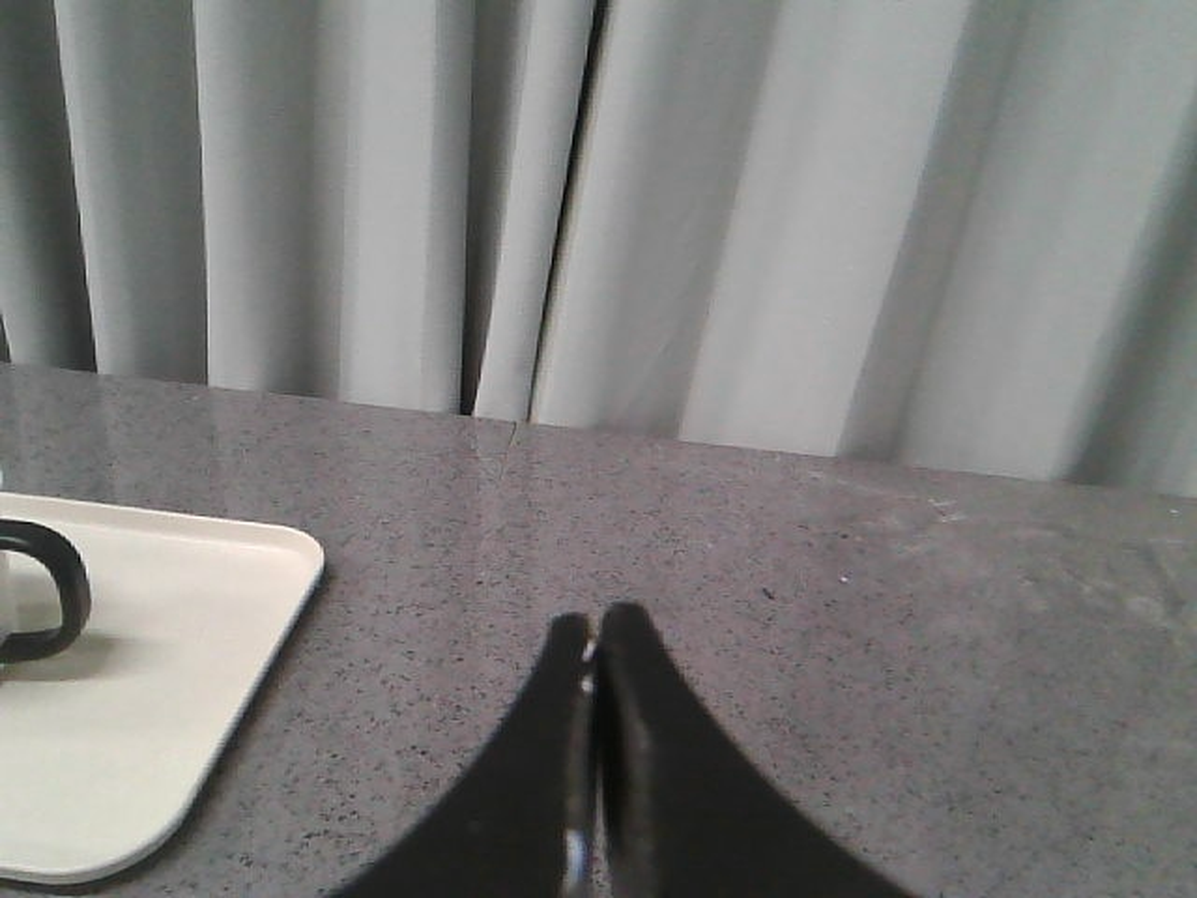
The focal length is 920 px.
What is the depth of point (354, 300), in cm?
67.5
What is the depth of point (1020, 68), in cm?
61.1
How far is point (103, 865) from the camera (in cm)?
31.0
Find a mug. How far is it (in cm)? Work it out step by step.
Pixel: (64, 635)
Edge pixels: (45, 526), (45, 657)
Apparent size = 657 − 526 = 131 px
True size ≈ 5.8 cm
Distance from the camera = focal length × true size / apparent size = 920 × 5.8 / 131 = 40.7 cm
